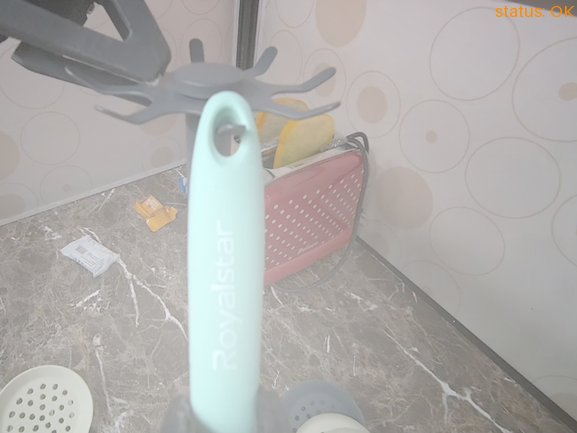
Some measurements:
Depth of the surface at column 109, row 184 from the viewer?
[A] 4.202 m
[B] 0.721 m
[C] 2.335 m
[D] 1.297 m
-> [B]
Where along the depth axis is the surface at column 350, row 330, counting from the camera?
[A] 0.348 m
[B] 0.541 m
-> [B]
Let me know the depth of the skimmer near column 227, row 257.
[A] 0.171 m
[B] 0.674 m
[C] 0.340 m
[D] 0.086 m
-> [D]
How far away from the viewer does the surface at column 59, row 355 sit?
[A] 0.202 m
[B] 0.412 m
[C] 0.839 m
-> [B]
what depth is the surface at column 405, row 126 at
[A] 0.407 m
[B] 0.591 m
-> [B]
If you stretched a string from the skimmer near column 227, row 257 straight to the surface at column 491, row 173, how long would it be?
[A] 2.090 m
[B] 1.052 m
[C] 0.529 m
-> [C]
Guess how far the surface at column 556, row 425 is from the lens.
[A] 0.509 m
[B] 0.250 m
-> [A]
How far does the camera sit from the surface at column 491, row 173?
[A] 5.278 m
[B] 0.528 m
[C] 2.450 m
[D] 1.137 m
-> [B]
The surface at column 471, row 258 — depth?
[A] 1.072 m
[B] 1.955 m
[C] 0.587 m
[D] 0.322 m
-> [C]
